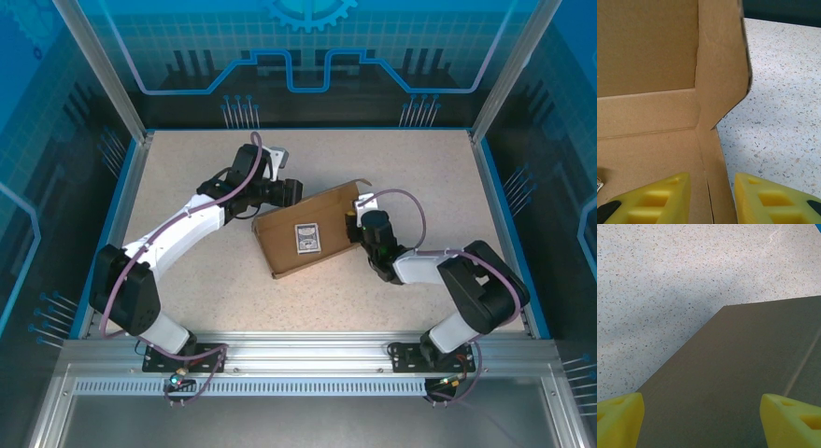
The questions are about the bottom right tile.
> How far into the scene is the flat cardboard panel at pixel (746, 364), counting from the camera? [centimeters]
16.6 cm
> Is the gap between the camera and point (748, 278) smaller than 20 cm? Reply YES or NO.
NO
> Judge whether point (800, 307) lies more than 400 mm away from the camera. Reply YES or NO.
NO
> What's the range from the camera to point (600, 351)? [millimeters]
256 mm
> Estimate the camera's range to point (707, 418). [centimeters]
13.4 cm
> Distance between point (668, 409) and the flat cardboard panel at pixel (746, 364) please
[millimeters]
82 mm
